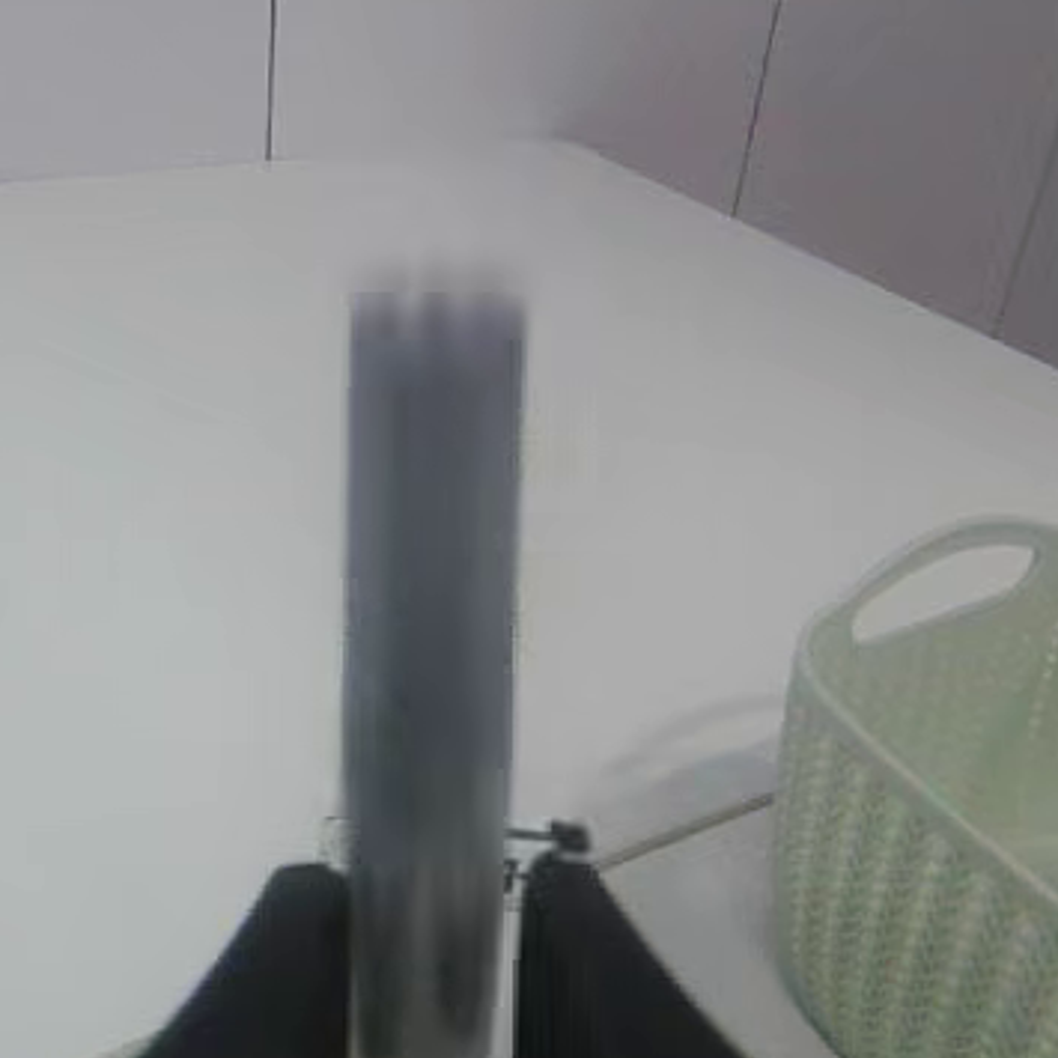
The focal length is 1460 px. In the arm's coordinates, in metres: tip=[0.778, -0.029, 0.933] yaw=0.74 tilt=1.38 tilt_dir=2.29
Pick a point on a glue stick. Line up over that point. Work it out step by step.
Glue stick: at (430, 809)
Where the gripper would land: (437, 962)
Gap right in the image ≈ -0.003 m
Gap up in the image ≈ 0.000 m
Image right, in the arm's axes = (cos(yaw), sin(yaw)) = (cos(0.74), sin(0.74)) = (0.738, 0.674)
Image up, in the arm's axes = (-sin(yaw), cos(yaw)) = (-0.674, 0.738)
Move = gap right × image right + gap up × image up = -0.003 × (0.738, 0.674) + 0.000 × (-0.674, 0.738) = (-0.002, -0.002) m
Goal = tip + move = (0.778, -0.029) + (-0.002, -0.002) = (0.776, -0.031) m
Length of the move = √((-0.002)² + (-0.002)²) = 0.003 m
Lined up before the move (within 0.02 m)? 0.003 < 0.02, so yes
